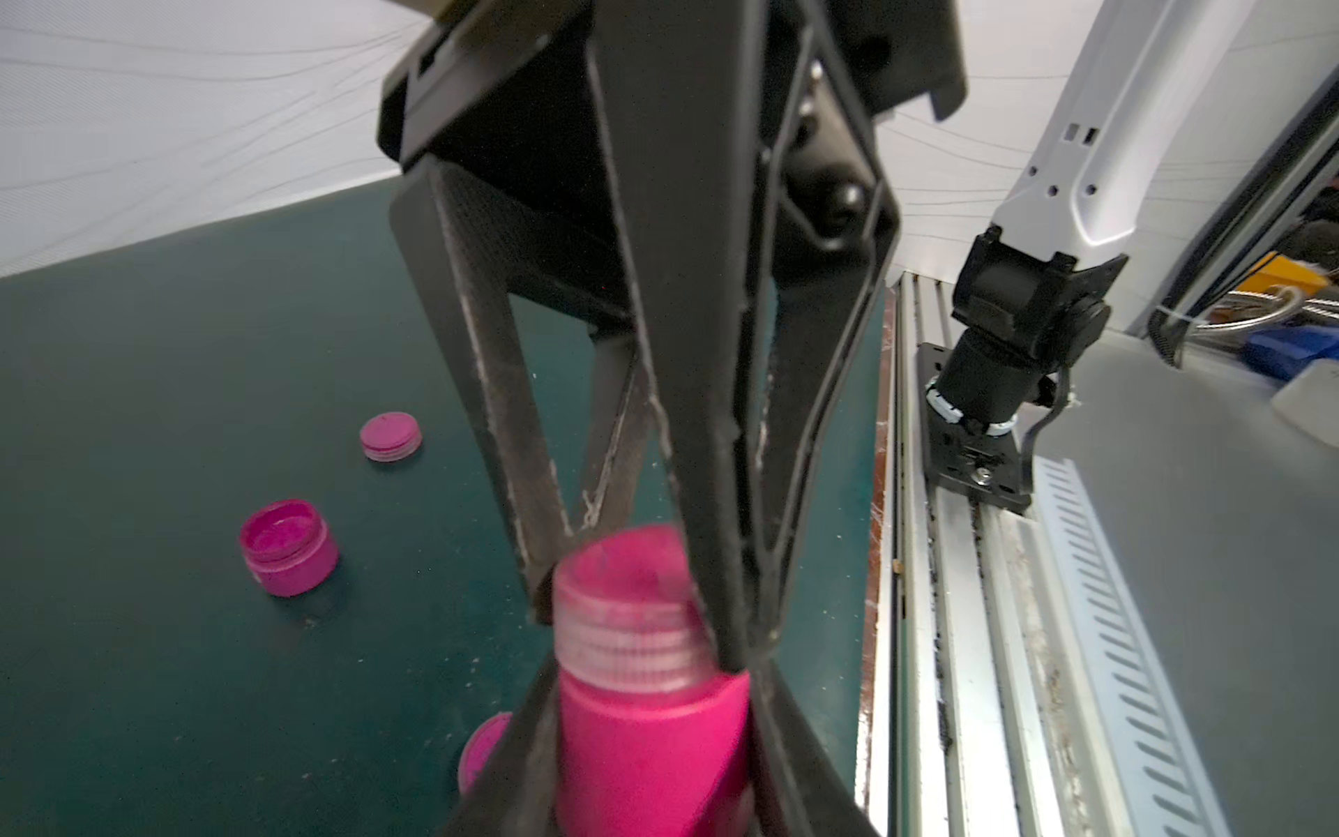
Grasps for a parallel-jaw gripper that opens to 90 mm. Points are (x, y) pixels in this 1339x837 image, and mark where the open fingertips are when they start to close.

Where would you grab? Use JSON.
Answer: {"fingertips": [[229, 596], [355, 527]]}

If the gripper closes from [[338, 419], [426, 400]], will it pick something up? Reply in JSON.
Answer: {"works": false, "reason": "misses"}

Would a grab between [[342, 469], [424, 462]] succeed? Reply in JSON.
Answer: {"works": false, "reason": "slips"}

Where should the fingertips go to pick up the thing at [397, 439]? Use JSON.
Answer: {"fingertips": [[345, 454], [437, 428]]}

